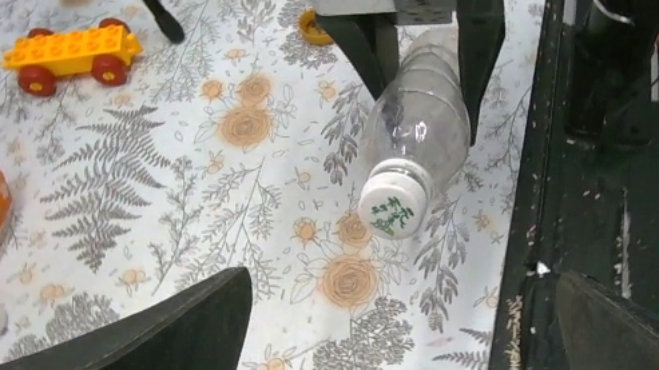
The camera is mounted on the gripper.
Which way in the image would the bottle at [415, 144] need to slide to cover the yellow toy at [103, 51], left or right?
Left.
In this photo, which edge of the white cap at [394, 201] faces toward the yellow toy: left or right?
Left.
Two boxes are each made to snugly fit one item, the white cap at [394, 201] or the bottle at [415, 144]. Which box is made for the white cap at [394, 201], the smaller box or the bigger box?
The smaller box.
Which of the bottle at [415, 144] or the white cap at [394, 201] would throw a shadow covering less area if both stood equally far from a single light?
The white cap.
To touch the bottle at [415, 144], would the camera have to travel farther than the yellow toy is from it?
No.
